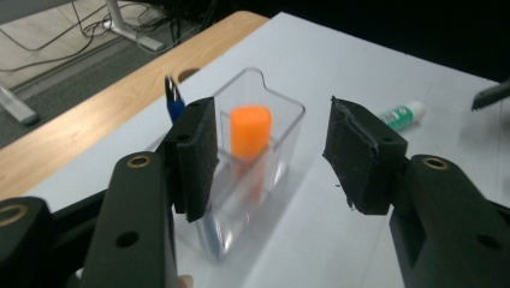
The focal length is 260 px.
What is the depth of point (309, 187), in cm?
26.7
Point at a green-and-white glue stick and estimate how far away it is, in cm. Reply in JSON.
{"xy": [408, 113], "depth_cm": 31.3}
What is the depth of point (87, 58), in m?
1.479
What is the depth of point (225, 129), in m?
0.227
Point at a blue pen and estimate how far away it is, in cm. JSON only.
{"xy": [175, 100], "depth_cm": 16.2}
